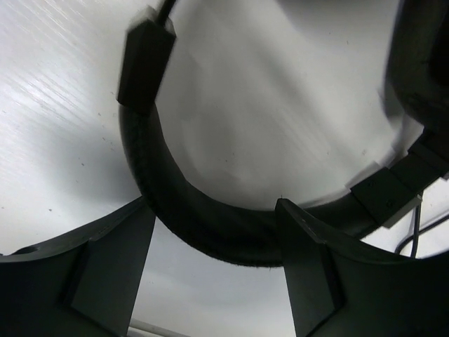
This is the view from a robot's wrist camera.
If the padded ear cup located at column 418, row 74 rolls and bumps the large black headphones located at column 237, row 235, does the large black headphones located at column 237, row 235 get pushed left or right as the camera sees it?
Left

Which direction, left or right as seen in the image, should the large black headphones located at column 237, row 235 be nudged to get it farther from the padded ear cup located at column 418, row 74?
Left

